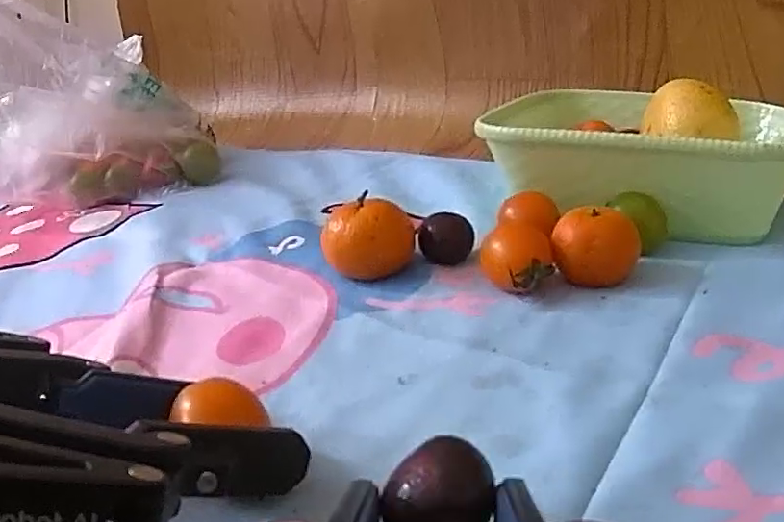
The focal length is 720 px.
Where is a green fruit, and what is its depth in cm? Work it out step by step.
Pixel: (640, 207)
Opposite edges: (626, 192), (662, 243)
Apparent span = √((662 - 626)² + (243 - 192)²) = 62 px
Real span ≈ 2.8 cm
Depth = focal length × real span / apparent span = 720 × 2.8 / 62 = 32.5 cm
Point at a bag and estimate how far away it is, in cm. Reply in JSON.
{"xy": [63, 120], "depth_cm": 46.0}
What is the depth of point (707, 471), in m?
0.182
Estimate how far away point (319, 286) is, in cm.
31.3
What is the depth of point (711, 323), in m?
0.251
